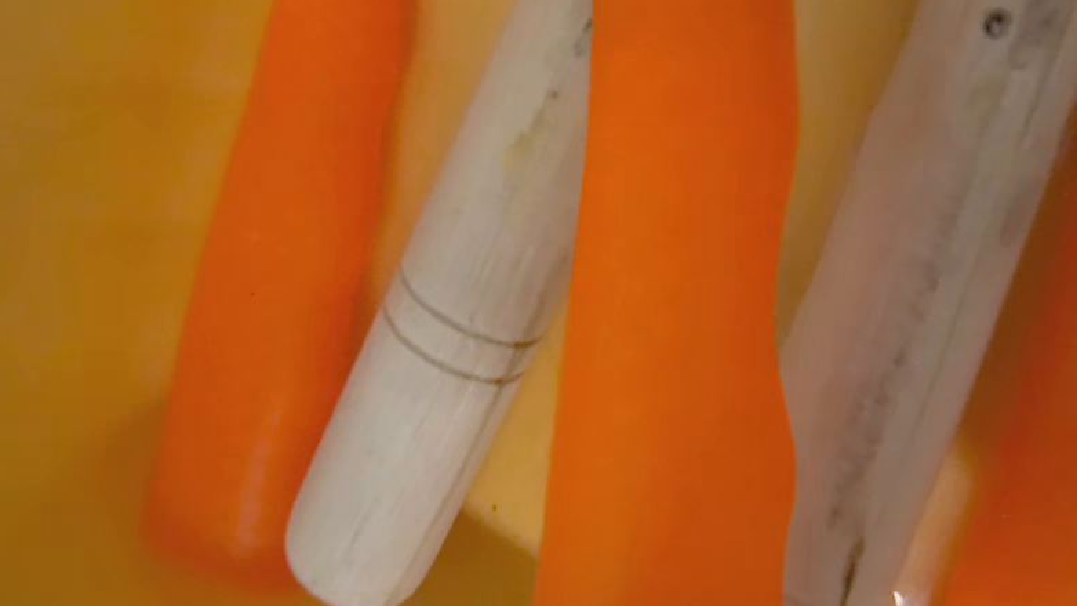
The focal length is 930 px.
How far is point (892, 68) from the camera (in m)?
0.12
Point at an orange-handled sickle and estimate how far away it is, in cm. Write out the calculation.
Position in the image: (272, 315)
Edge pixels: (253, 72), (393, 106)
Span in pixels = sqrt((393 - 253)^2 + (106 - 72)^2) = 144 px
Physical span ≈ 2.2 cm
Distance = focal length * physical span / span in pixels = 930 * 2.2 / 144 = 14.2 cm
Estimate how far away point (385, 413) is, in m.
0.14
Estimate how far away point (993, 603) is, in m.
0.12
